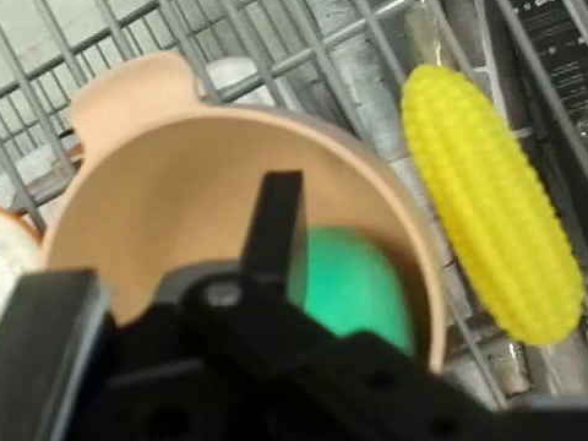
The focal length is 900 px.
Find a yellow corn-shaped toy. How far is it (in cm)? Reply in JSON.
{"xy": [478, 174], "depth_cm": 26.2}
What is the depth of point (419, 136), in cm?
26.7
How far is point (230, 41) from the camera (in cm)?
92.0
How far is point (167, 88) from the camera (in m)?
0.249
